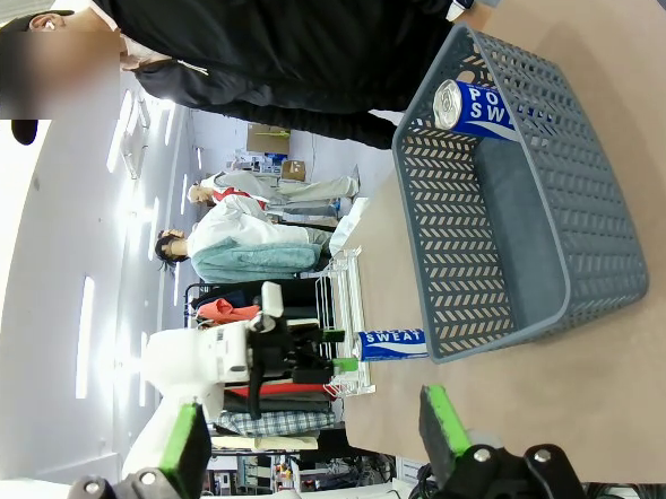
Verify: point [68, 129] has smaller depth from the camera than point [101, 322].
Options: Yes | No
Yes
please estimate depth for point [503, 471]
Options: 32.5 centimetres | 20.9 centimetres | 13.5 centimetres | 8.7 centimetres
8.7 centimetres
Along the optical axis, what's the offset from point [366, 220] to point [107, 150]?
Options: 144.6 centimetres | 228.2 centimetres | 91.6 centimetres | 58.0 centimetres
228.2 centimetres
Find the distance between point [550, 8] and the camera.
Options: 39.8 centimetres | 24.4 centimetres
39.8 centimetres
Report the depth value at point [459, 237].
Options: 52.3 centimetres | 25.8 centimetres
52.3 centimetres
